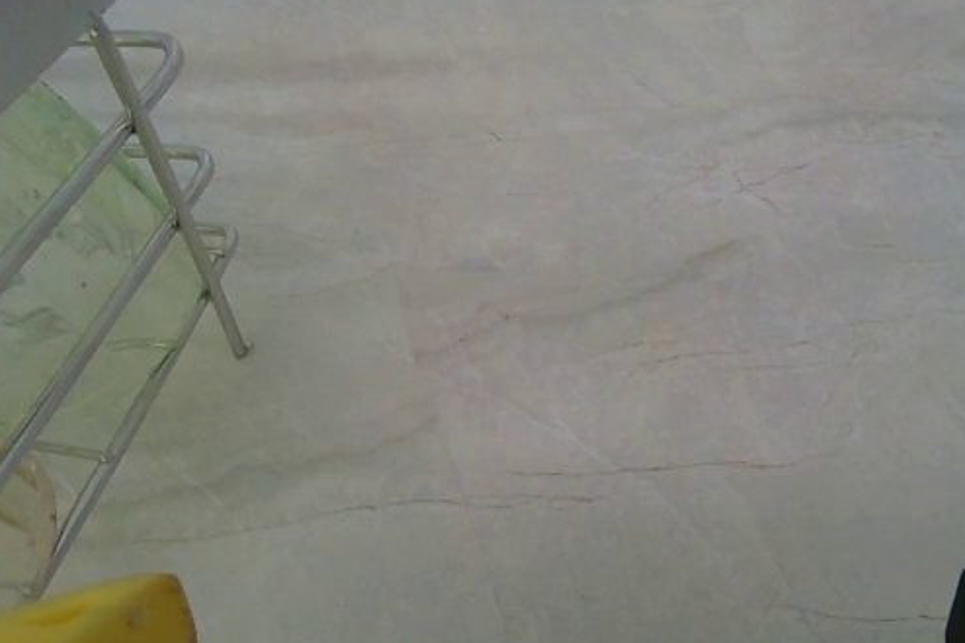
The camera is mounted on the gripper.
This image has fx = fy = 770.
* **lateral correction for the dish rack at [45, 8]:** left
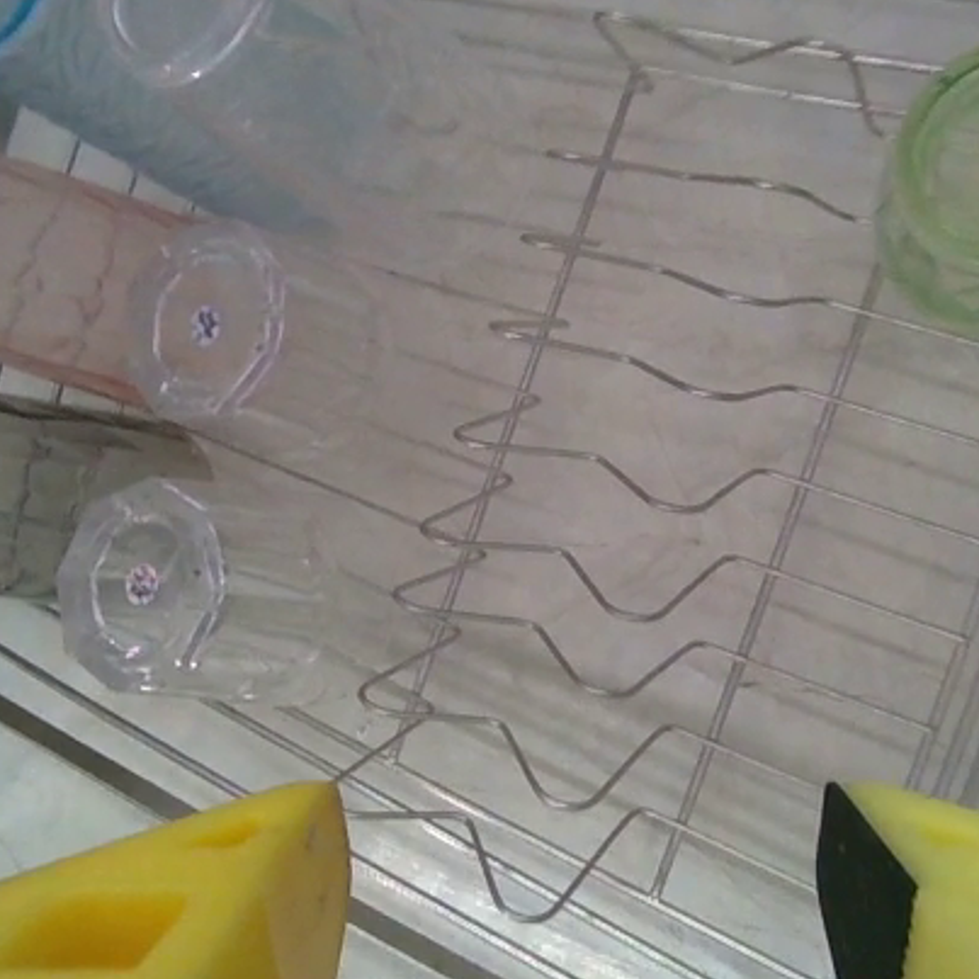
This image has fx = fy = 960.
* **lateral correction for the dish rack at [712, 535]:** right
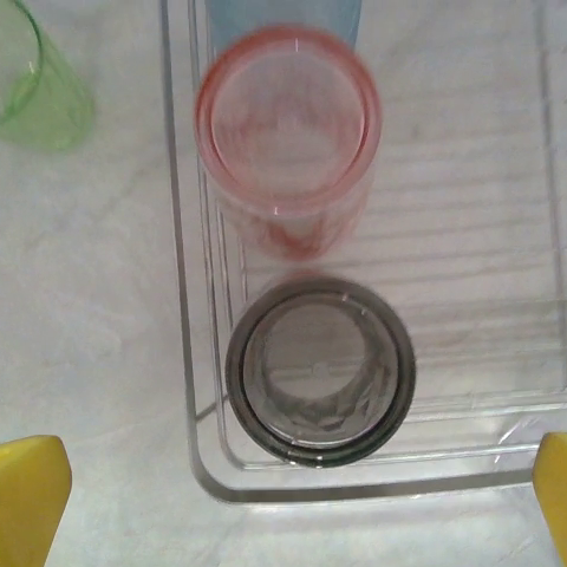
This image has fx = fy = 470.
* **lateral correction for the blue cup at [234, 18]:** left
